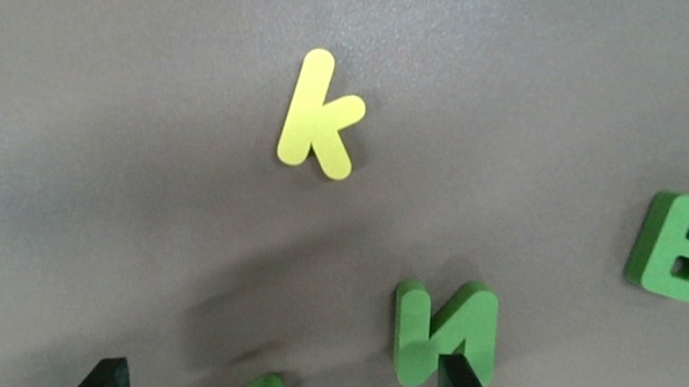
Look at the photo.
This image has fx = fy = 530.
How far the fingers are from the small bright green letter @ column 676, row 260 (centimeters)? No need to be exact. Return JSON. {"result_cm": 13}
